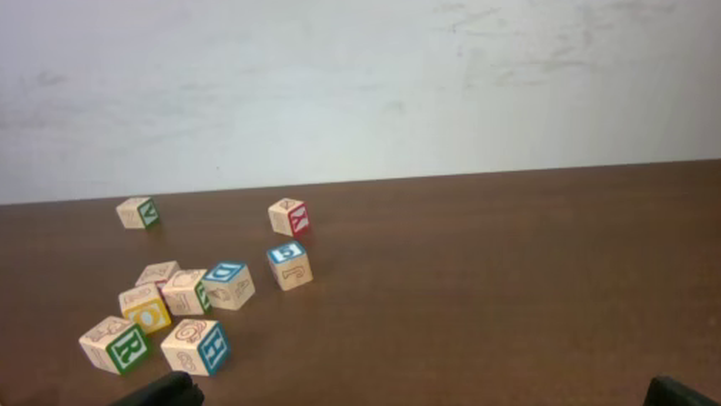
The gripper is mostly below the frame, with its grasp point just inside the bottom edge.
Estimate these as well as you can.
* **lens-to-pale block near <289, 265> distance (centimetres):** 42.5
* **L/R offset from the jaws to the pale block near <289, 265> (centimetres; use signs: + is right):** -11.9
